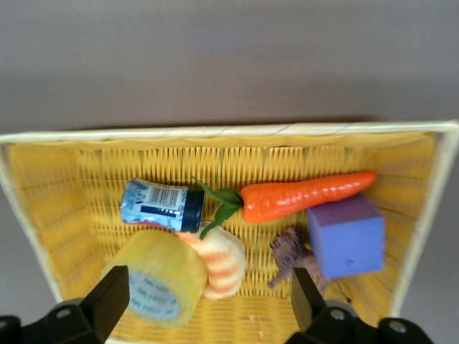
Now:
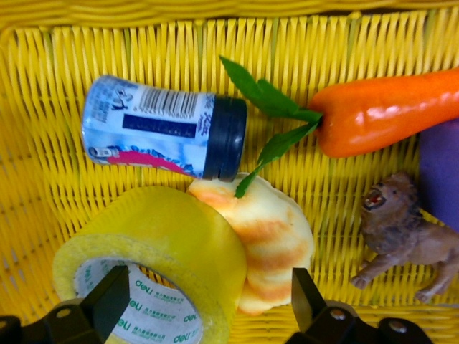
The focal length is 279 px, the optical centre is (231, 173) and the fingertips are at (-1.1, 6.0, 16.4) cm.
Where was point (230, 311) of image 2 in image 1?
[194, 299]
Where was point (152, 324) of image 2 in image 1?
[153, 303]
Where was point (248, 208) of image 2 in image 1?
[206, 245]
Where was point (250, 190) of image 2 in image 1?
[208, 235]
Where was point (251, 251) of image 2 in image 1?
[208, 267]
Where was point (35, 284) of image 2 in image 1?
[85, 279]
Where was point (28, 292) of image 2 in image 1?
[81, 283]
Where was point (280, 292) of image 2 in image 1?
[225, 289]
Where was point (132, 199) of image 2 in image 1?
[143, 238]
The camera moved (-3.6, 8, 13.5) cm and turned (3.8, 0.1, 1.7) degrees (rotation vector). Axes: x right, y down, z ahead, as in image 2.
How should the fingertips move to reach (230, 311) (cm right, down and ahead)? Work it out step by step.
Same point in image 1: (194, 299)
Lens distortion: small
Corrected for the turn = (194, 299) rotated by (-3.8, -0.1, -1.7) degrees = (196, 323)
Disparity in x = 196 - 230 = -34 px
Pixels from centre = 196 - 231 = -35 px
Depth = (focal length * move right - pixels from centre * move ahead) / disparity = (279 * (-3.6) - (-35) * 13.5) / (-34) = (-1004.4 - (-472.5)) / (-34) = -531.9 / (-34) = 15.6 cm
Right of the camera = (x - centre x) * depth / focal length = (230 - 231) * 15.6 / 279 = -0.1 cm
Down from the camera = (y - centre y) * depth / focal length = (311 - 173) * 15.6 / 279 = 7.7 cm
From the fingertips = (right, down, depth) - fingertips = (-0.1, 7.7, 15.6) - (-1.1, 6.0, 16.4) = (1.0, 1.7, -0.8) cm
Between the fingers? maybe
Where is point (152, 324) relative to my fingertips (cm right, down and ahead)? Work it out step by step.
Same point in image 1: (153, 303)
Lens distortion: small
Corrected for the turn = (153, 303) rotated by (-3.8, -0.1, -1.7) degrees = (154, 329)
Disparity in y = 329 - 324 = 5 px, too small to triangulate
Depth by eye: about 19.2 cm
Right of the camera: about -5.5 cm
Down from the camera: about 10.6 cm
From the fingertips = (right, down, depth) - fingertips = (-5.5, 10.6, 19.2) - (-1.1, 6.0, 16.4) = (-4.4, 4.6, 2.8) cm
Between the fingers? no
